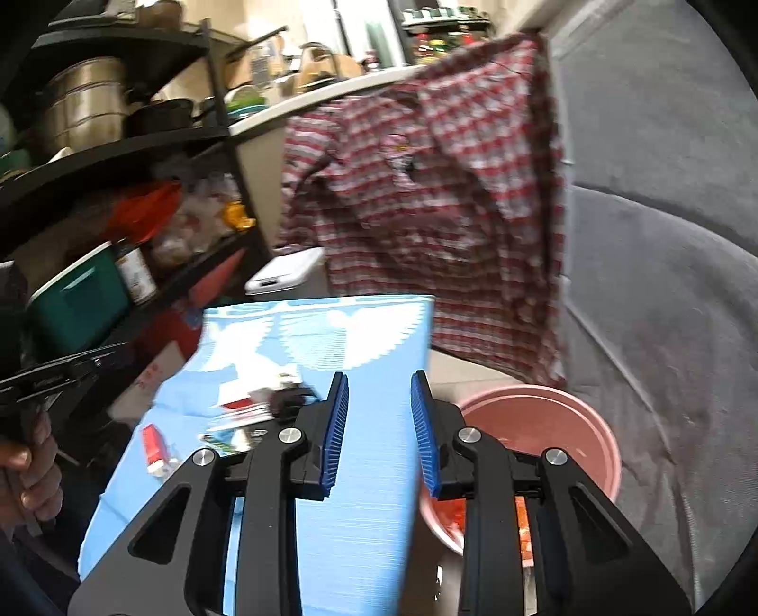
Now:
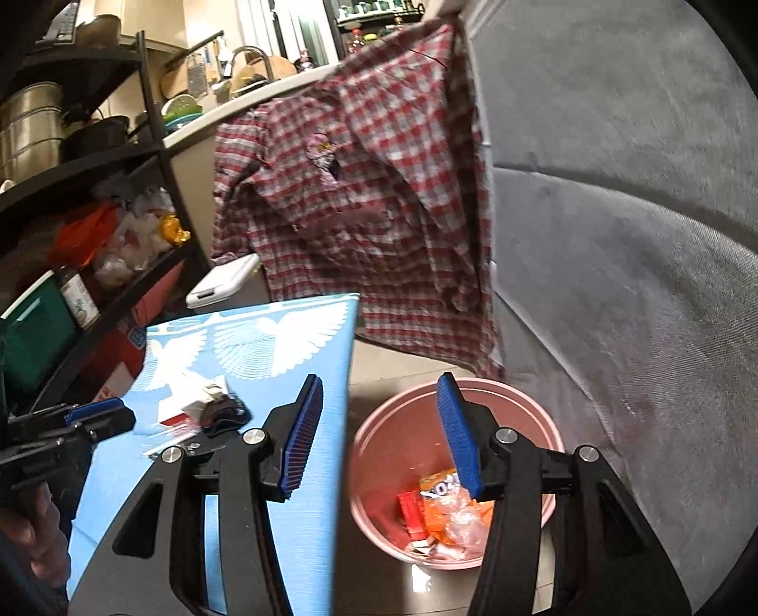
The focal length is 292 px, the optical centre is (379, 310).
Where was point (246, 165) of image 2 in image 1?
[317, 159]
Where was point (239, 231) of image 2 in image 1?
[306, 224]
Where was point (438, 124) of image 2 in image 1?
[521, 138]
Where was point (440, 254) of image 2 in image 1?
[513, 265]
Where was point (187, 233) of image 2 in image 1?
[252, 221]
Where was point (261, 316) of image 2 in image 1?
[332, 309]
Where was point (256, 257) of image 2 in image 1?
[322, 251]
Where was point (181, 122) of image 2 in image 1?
[246, 112]
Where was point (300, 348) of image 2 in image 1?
[375, 343]
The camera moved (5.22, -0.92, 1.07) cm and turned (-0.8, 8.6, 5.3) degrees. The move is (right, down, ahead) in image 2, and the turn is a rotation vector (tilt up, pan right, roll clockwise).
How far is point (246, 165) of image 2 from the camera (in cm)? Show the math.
Same point in image 1: (317, 159)
Lens distortion: too large to triangulate
Depth by eye ≈ 67.0 cm
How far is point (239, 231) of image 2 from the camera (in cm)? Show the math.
Same point in image 1: (306, 224)
Lens distortion: too large to triangulate
Depth by eye ≈ 79.7 cm
